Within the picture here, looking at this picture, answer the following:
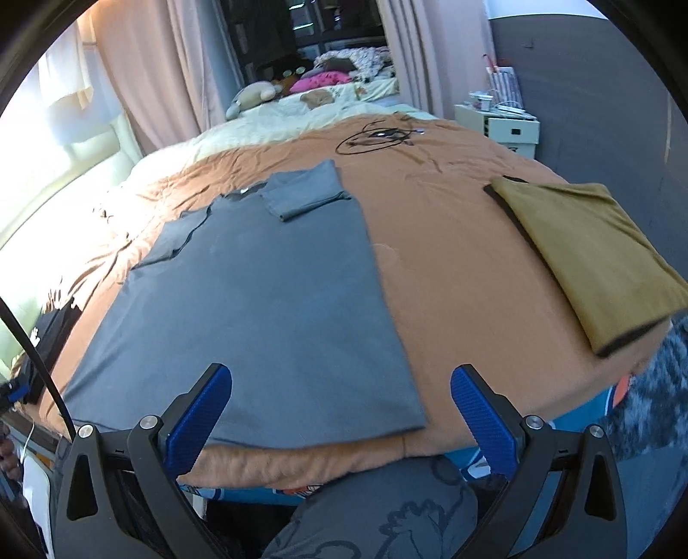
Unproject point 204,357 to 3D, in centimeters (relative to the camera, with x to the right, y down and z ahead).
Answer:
(-16.0, 8.5, 28.4)

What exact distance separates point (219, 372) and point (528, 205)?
1.498 feet

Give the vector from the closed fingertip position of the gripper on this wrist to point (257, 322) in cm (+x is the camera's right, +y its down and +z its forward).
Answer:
(-9.8, 0.7, 17.7)

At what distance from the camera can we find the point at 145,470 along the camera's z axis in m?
0.041

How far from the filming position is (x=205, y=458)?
20.3 centimetres

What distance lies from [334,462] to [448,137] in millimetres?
816

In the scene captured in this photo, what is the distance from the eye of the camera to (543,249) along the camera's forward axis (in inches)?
10.70

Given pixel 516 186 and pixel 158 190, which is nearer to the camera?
pixel 516 186

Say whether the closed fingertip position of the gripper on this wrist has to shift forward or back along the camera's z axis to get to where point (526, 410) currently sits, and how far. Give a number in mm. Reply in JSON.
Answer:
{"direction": "forward", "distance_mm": 38}

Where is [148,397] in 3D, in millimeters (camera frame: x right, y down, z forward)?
(-240, 140, 253)

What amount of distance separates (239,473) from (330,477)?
0.279ft

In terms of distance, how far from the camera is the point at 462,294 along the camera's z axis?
0.889 feet

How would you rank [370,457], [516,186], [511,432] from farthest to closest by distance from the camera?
[516,186], [370,457], [511,432]

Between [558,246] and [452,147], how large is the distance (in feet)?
1.528

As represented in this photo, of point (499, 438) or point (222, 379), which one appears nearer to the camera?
point (499, 438)

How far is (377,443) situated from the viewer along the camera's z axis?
192mm

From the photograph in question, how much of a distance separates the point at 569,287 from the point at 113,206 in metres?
1.494

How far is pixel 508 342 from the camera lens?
21.7cm

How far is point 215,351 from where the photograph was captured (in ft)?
0.941

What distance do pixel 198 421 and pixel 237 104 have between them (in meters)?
1.764

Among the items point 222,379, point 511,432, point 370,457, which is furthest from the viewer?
point 370,457

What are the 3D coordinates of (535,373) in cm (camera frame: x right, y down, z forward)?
(17.7, 7.9, 18.6)

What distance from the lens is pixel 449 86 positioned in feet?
4.098

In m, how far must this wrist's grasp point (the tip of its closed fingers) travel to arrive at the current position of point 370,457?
0.122

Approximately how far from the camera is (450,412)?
0.190 meters

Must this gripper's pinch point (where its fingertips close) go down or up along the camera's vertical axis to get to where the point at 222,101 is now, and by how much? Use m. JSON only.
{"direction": "up", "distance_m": 1.142}

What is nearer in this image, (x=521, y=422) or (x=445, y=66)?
(x=521, y=422)
